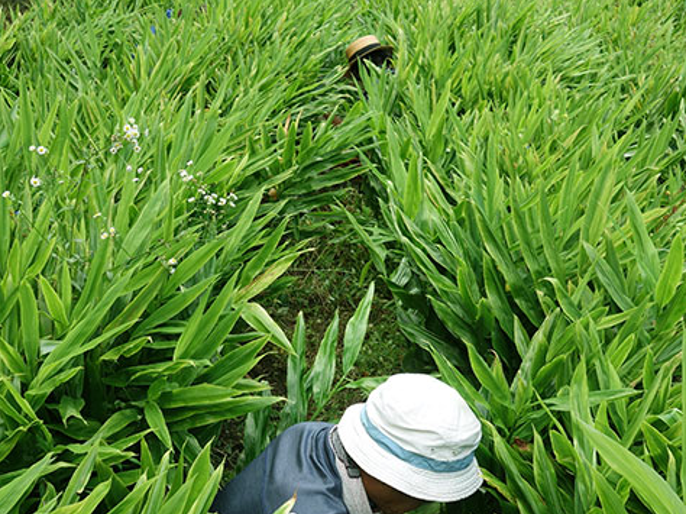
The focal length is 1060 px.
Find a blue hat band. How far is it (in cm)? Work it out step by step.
Pixel: (411, 455)
Opposite edges: (361, 420), (460, 471)
Size in pixels = sqrt((460 - 361)^2 + (471 - 420)^2) = 111 px
Actual size: about 21.4 cm
Distance from the camera = focal length * actual size / size in pixels = 1060 * 21.4 / 111 = 204.4 cm
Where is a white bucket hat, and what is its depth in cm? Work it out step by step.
Pixel: (416, 437)
Opposite edges: (353, 404), (481, 475)
Size in pixels = sqrt((481 - 353)^2 + (475 - 404)^2) = 146 px
Actual size: about 27.9 cm
Distance from the camera = focal length * actual size / size in pixels = 1060 * 27.9 / 146 = 202.6 cm
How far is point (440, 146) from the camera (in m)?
3.555
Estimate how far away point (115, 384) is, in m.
2.289
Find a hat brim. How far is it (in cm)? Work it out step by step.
Pixel: (401, 468)
Opposite edges: (339, 435), (469, 495)
Size in pixels = sqrt((469 - 339)^2 + (495 - 435)^2) = 143 px
Actual size: about 27.6 cm
Distance from the camera = focal length * actual size / size in pixels = 1060 * 27.6 / 143 = 204.6 cm
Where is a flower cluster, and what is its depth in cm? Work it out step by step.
Pixel: (204, 193)
Opposite edges: (178, 171), (232, 207)
Size in pixels = sqrt((232 - 178)^2 + (207 - 171)^2) = 65 px
Actual size: about 17.6 cm
Distance from the camera = focal length * actual size / size in pixels = 1060 * 17.6 / 65 = 287.0 cm
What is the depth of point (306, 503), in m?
2.045
